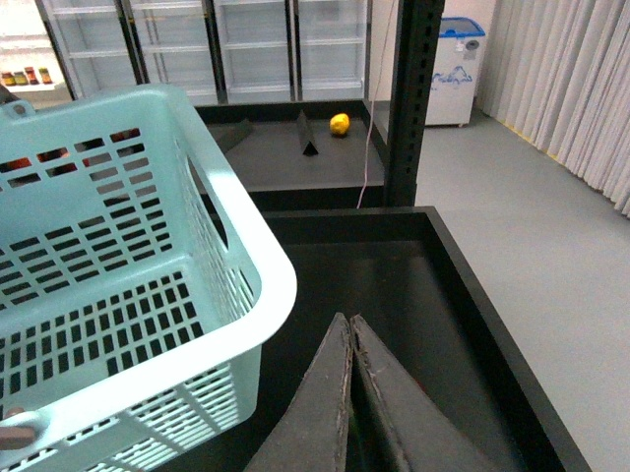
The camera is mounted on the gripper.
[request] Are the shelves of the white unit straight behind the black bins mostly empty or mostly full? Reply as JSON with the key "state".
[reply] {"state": "mostly empty"}
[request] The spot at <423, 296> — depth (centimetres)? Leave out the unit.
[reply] 70.8
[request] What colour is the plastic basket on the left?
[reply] The basket is a pale mint green.
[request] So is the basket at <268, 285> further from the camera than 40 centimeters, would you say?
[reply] no
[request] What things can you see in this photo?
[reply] I can see a slotted plastic basket, black bins or shelves, a small yellow object, empty shelving, a white and blue chest in the background, some small jars and the gripper's dark fingers.
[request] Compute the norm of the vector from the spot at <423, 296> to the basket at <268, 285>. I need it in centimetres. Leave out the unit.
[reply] 56.6
